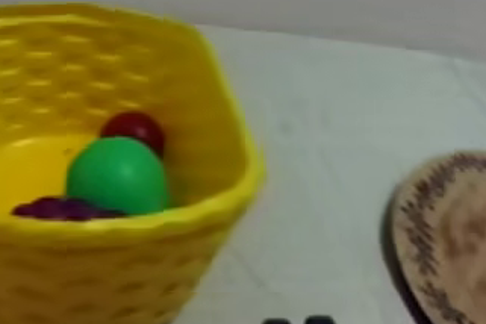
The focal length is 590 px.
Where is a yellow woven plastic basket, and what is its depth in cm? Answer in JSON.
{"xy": [38, 70], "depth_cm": 39.7}
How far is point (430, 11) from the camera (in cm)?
68.2
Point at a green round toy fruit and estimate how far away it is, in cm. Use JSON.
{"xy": [117, 170], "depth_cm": 33.5}
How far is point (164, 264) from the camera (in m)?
0.257
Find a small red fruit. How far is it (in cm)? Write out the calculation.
Position in the image: (141, 123)
Edge pixels: (109, 120), (164, 139)
Apparent span = √((164 - 109)² + (139 - 120)²) = 58 px
True span ≈ 4.3 cm
Depth = focal length × true span / apparent span = 590 × 4.3 / 58 = 43.7 cm
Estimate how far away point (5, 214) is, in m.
0.357
